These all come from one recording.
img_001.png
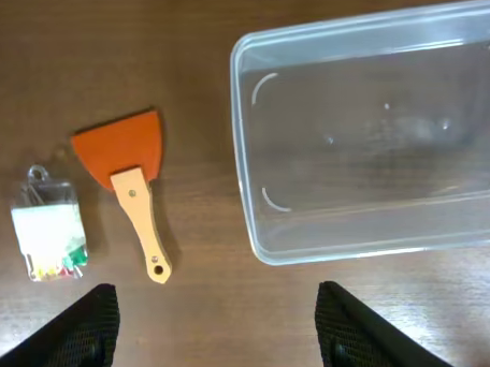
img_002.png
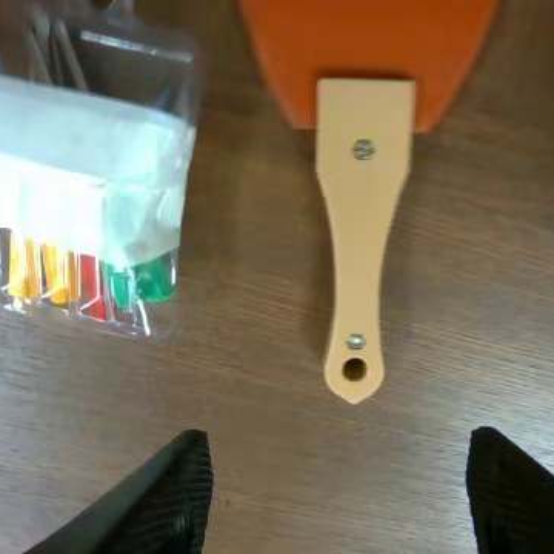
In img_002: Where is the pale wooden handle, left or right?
Right.
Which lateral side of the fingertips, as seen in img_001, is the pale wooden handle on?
Left.
